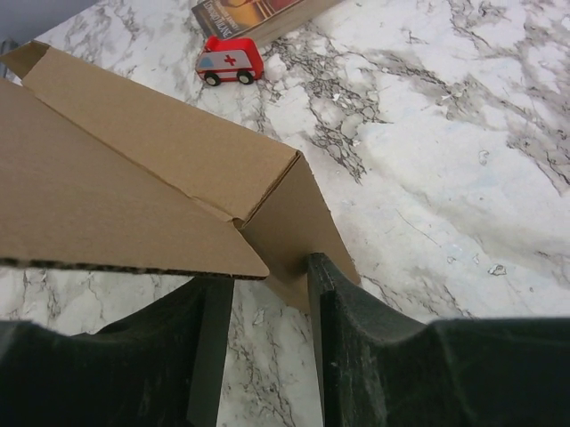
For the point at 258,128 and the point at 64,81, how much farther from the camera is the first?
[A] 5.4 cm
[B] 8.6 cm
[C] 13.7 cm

[C]

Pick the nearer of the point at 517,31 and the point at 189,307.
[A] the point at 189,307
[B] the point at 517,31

[A]

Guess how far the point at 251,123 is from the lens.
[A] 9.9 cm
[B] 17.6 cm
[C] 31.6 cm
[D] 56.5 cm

[C]

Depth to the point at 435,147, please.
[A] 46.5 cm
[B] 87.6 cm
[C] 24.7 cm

[C]

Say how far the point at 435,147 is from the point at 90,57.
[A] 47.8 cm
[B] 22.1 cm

[A]

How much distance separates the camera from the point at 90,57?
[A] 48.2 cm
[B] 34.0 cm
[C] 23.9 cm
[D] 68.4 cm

[A]

